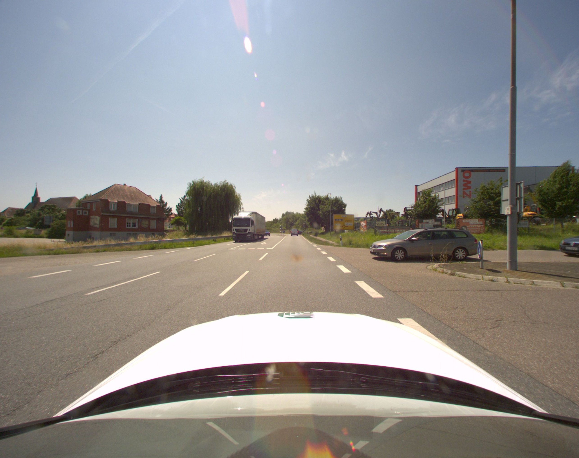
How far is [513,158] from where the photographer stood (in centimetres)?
711

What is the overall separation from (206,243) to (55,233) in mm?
76008

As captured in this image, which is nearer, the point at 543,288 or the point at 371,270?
the point at 543,288

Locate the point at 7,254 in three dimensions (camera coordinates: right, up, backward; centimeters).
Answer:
(-2023, -183, -1601)

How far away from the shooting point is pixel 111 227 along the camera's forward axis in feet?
152

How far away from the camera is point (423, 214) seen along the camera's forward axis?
25.1 meters

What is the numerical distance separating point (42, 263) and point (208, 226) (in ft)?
136

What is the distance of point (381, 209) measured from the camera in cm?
6030

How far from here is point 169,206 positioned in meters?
70.3

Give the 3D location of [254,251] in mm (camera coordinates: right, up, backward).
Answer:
(-2433, -1543, -15421)

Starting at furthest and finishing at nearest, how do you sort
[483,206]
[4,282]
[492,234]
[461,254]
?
1. [483,206]
2. [492,234]
3. [461,254]
4. [4,282]

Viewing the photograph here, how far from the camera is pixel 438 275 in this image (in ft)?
22.5

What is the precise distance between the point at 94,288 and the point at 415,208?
28184 millimetres

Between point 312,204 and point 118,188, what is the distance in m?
45.8

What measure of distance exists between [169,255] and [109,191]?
47720 millimetres

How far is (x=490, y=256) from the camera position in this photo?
1068 cm

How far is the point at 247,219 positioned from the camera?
93.0ft

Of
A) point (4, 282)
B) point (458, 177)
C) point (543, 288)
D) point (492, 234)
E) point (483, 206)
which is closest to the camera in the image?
point (543, 288)

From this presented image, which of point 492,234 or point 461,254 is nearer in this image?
point 461,254

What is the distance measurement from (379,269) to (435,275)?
1702 mm

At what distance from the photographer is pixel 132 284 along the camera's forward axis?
6389mm

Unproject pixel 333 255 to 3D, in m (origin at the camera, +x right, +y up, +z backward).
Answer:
(2.47, -1.48, -12.37)
